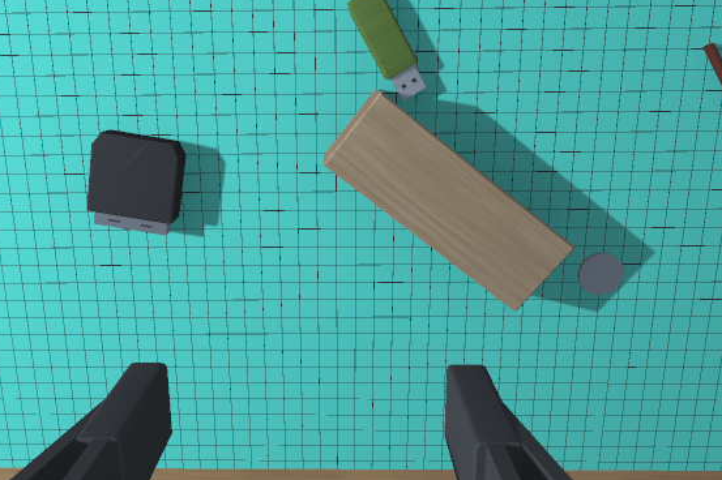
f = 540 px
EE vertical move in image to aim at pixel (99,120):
up
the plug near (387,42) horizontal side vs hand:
right
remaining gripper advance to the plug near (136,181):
4.6 in
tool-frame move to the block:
right 2.1 in; up 1.1 in; forward 4.1 in
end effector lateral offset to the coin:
right 5.4 in
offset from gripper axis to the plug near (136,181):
left 3.4 in; up 1.3 in
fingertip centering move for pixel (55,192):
left 5.2 in; up 1.0 in
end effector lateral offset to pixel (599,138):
right 5.1 in
